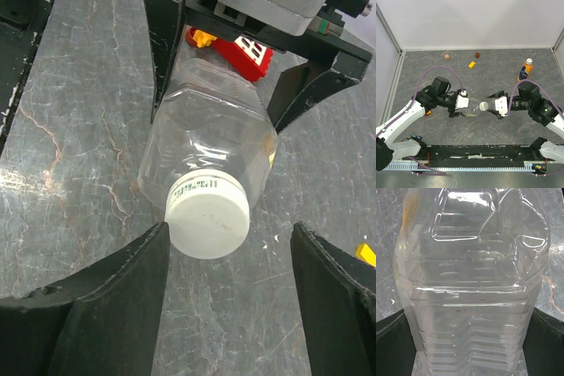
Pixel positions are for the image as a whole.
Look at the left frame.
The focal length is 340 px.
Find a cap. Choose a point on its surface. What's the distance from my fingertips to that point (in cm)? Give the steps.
Where the fingertips would meet: pixel (230, 227), depth ≈ 15.0 cm
Cap: pixel (207, 214), depth ≈ 15.3 cm
Forward = object depth - fingertip depth = 15.3 - 15.0 = 0.3 cm
Right of the fingertips ≈ -1.1 cm
Down from the fingertips ≈ -0.5 cm
Straight-line distance = sqrt(forward^2 + right^2 + down^2) = sqrt(0.3^2 + (-1.1)^2 + (-0.5)^2) = 1.2 cm
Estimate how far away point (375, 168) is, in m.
0.667
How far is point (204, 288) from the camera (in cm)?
41.2
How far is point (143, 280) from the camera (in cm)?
10.2
